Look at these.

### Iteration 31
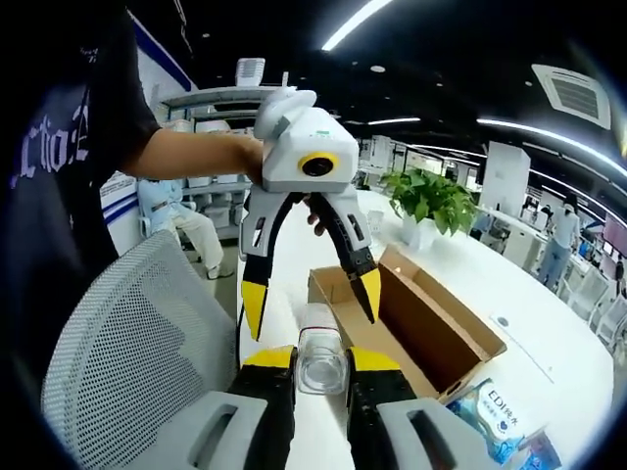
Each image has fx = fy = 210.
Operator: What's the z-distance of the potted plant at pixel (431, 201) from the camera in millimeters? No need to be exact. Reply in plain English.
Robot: Estimated at 622 mm.
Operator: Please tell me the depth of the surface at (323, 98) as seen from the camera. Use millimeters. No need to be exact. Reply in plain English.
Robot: Looks like 3821 mm.
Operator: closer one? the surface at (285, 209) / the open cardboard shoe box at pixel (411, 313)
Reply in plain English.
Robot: I'd say the surface at (285, 209).

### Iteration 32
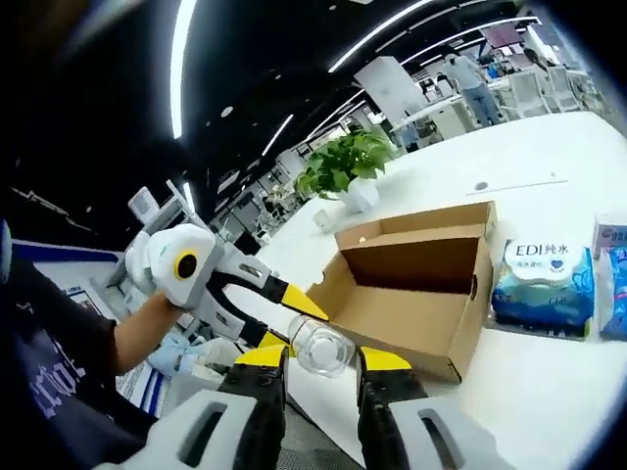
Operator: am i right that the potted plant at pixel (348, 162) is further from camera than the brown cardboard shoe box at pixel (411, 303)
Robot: Yep.
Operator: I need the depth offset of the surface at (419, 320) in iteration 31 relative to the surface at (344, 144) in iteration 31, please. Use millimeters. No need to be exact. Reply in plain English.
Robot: Roughly 185 mm farther from the camera.

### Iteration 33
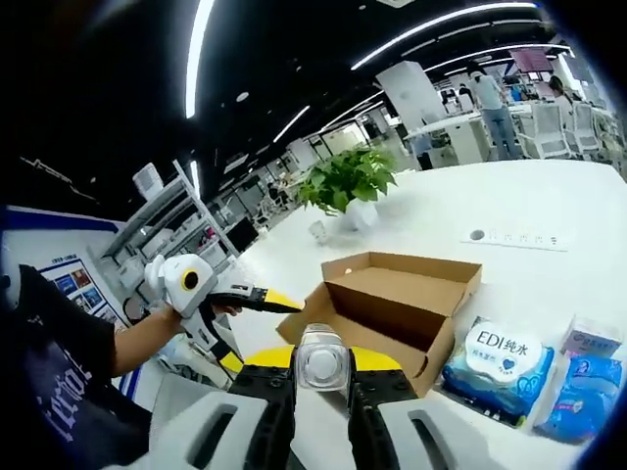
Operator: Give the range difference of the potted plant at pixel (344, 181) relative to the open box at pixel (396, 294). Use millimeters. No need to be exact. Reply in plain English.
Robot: It's 347 mm farther away.
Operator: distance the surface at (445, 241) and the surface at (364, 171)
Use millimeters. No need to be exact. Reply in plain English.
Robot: Around 339 mm, point to point.
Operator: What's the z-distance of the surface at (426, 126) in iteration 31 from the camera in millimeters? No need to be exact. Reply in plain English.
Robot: That's 4322 mm.

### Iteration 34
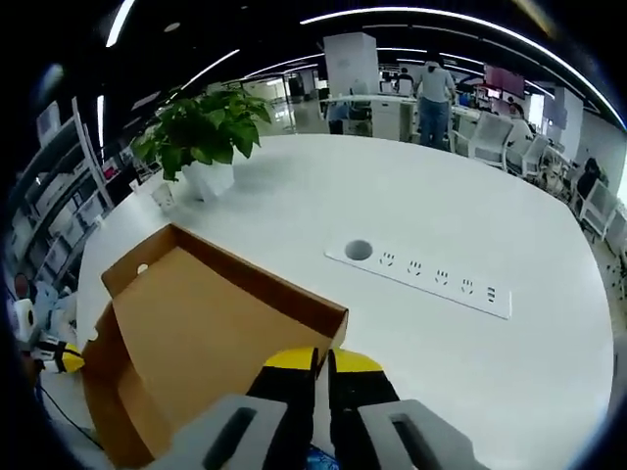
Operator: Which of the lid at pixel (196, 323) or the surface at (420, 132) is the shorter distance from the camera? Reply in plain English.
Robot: The closer one is the lid at pixel (196, 323).

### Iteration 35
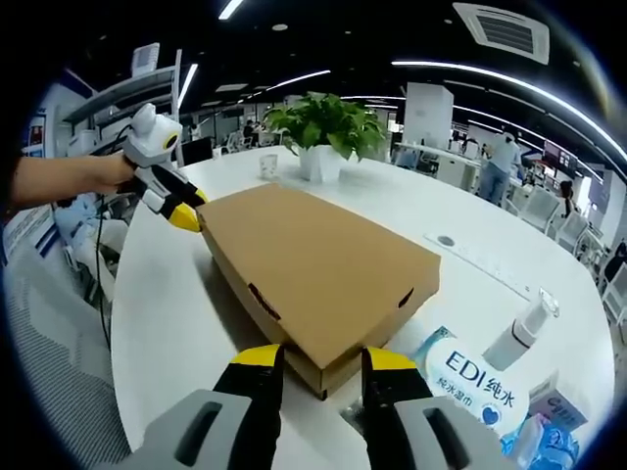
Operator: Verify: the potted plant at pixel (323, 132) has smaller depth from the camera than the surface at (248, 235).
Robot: Nope.
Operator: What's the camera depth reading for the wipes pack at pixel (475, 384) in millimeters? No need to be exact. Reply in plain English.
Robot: Roughly 94 mm from the viewpoint.
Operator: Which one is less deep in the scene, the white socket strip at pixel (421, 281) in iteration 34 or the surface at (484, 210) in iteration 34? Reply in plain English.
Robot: The closer one is the white socket strip at pixel (421, 281) in iteration 34.
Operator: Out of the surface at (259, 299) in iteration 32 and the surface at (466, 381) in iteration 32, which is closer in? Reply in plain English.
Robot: The surface at (466, 381) in iteration 32.
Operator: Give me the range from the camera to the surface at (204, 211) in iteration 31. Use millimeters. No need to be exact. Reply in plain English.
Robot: Close to 2203 mm.
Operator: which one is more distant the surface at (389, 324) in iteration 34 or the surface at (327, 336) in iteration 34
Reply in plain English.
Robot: Looks like the surface at (389, 324) in iteration 34.
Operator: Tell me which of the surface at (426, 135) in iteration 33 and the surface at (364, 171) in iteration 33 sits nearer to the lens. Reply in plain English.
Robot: The surface at (364, 171) in iteration 33, it seems.
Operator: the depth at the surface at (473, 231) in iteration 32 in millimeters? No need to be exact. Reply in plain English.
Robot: I'd estimate 301 mm.
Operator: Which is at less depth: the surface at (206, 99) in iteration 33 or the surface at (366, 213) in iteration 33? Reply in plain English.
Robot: It looks like the surface at (366, 213) in iteration 33 is nearer.
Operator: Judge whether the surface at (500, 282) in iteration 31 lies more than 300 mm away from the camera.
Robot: Yep.
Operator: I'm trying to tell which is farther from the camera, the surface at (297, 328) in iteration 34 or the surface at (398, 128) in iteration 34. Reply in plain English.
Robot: The surface at (398, 128) in iteration 34 is further.
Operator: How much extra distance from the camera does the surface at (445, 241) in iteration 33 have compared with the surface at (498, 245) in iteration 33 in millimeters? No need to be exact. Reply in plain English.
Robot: About 125 mm further away.
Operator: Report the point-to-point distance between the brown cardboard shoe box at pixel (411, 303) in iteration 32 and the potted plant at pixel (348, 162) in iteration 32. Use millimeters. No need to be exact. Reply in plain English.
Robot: It's about 528 mm.
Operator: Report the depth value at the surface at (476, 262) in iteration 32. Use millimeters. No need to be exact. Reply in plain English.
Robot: Depth: 175 mm.
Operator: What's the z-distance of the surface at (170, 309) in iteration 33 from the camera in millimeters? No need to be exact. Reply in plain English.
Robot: Depth: 228 mm.
